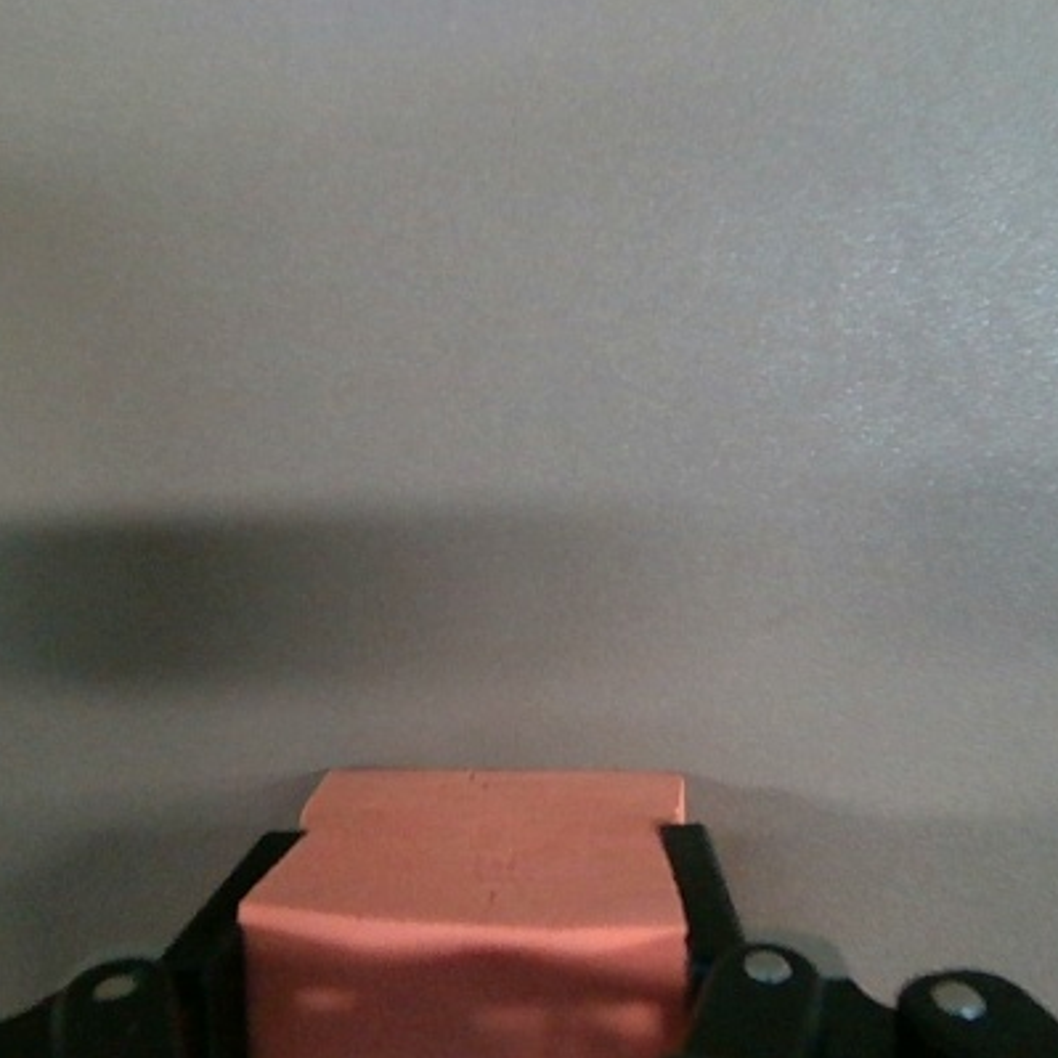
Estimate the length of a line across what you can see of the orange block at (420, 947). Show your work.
True span ≈ 5.1 cm
Edge pixels: (245, 947), (682, 947)
Span in the image = 682 - 245 = 437 px
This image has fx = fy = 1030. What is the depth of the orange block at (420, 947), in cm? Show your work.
Depth = focal length * true span / span in the image = 1030 * 5.1 / 437 = 12.0 cm
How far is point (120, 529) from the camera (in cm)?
17.8
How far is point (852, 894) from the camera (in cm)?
17.0
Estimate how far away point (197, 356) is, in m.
0.176
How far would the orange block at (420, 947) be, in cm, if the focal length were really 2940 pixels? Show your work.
Depth = focal length * true span / span in the image = 2940 * 5.1 / 437 = 34.3 cm
